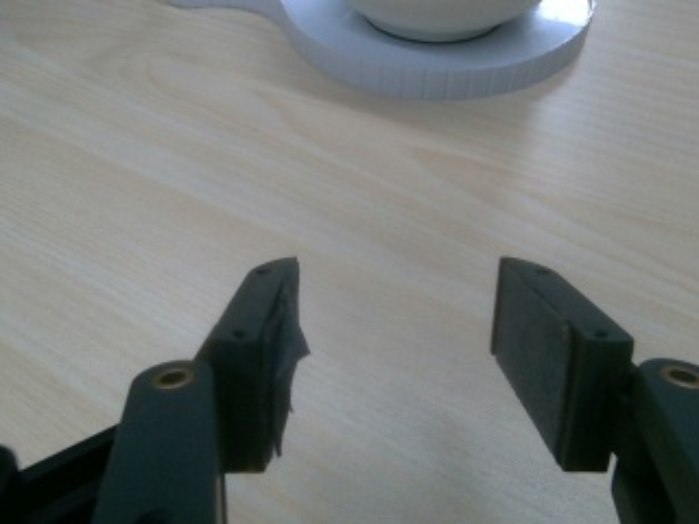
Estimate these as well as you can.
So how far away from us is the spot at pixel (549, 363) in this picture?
About 3.1 inches
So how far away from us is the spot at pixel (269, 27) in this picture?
About 10.5 inches
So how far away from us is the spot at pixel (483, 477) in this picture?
About 5.0 inches
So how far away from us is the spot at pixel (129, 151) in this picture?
About 8.2 inches
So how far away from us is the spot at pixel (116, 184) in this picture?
About 7.8 inches
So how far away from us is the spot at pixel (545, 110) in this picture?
About 8.4 inches
